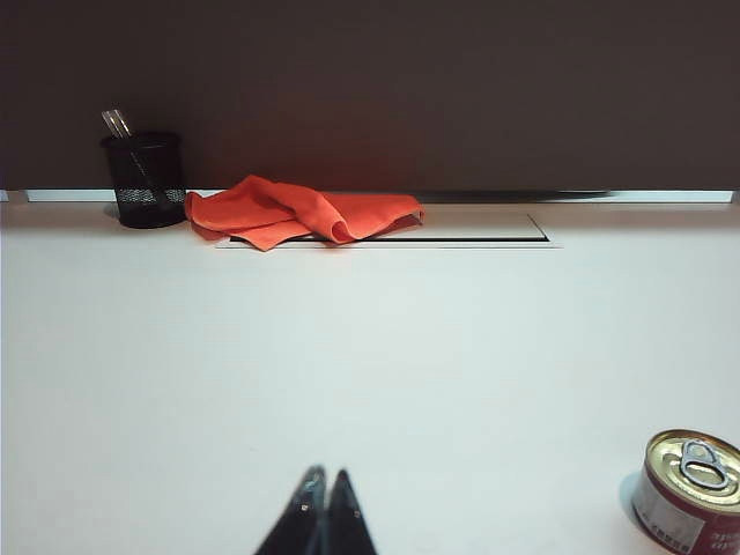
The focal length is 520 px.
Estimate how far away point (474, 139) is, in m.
0.68
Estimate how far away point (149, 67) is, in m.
0.63
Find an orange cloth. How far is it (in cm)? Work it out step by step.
Position in the image: (266, 213)
Edge pixels: (185, 203), (386, 229)
Size in the image = sqrt((386 - 185)^2 + (229 - 203)^2) = 203 px
Real size ≈ 25.7 cm
Depth = focal length * real size / size in the image = 520 * 25.7 / 203 = 65.8 cm
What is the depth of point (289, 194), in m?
0.65
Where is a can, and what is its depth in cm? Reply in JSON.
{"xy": [687, 494], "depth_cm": 25.0}
